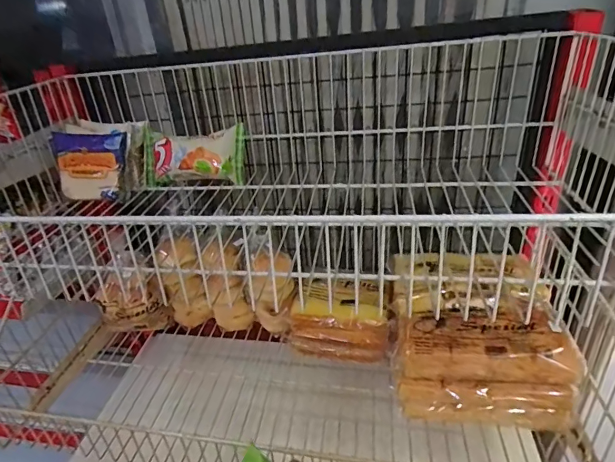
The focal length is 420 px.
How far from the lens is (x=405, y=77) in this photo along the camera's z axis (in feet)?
2.226

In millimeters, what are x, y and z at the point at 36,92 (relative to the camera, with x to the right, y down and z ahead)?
(-458, -235, 670)

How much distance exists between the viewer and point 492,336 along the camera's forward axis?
602mm

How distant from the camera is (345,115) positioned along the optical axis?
2.357 feet

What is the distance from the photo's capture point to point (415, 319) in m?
0.647

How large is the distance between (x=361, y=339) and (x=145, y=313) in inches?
16.51

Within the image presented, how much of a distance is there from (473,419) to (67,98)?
867mm

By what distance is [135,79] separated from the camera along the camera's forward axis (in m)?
0.748

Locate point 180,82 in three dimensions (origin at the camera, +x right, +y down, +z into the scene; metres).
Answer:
(-0.238, -0.277, 0.760)

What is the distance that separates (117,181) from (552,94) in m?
0.717

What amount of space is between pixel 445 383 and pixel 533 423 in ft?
0.439

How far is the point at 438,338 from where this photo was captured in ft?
2.002

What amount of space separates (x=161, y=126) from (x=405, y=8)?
529mm

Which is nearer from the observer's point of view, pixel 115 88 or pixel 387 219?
pixel 387 219

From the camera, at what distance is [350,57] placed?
0.672 metres

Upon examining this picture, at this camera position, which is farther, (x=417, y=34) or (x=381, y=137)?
(x=417, y=34)

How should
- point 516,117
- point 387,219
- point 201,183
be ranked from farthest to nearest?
point 201,183
point 516,117
point 387,219

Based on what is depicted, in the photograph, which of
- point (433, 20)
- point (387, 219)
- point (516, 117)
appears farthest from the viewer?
point (433, 20)

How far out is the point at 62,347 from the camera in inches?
33.92

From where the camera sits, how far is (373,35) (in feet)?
2.834

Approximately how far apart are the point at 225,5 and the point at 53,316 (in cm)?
74.4

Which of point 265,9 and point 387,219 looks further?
point 265,9

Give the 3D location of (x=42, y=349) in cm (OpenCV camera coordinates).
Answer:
(-54.7, 24.4, 81.7)
